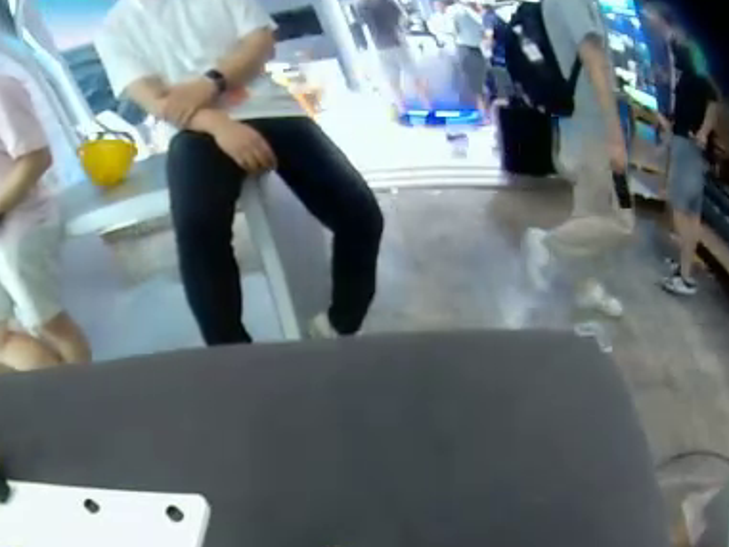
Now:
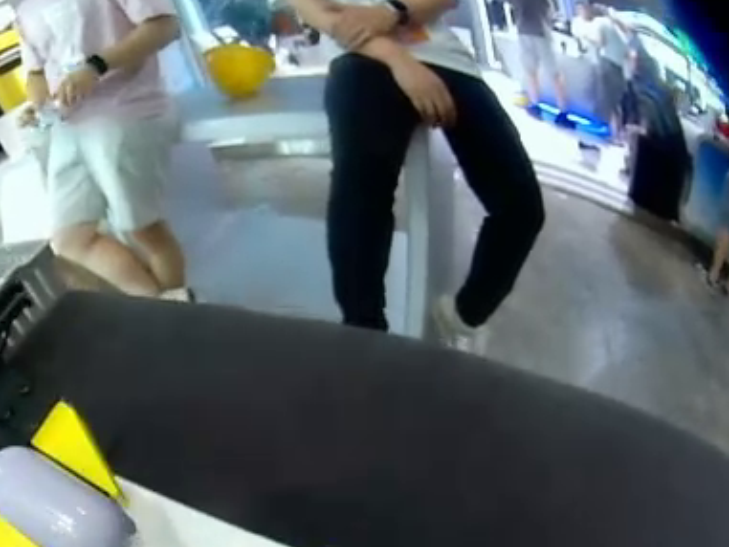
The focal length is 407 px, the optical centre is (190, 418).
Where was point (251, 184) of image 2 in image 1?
[146, 259]
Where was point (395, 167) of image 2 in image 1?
[228, 220]
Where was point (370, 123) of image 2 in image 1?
[200, 190]
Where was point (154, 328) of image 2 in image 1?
[35, 388]
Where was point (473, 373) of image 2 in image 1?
[239, 357]
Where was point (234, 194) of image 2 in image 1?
[129, 272]
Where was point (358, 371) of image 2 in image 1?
[158, 380]
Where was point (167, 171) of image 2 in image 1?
[58, 266]
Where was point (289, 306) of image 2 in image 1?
hidden
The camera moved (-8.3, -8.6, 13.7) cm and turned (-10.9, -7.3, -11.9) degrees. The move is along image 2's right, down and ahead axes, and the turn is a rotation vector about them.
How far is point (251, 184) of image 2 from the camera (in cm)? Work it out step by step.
Match in image 1: (146, 259)
Lens distortion: too large to triangulate
Depth by eye ~ 203.9 cm
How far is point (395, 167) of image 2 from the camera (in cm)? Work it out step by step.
Match in image 1: (228, 220)
Lens distortion: too large to triangulate
Depth by eye ~ 53.4 cm
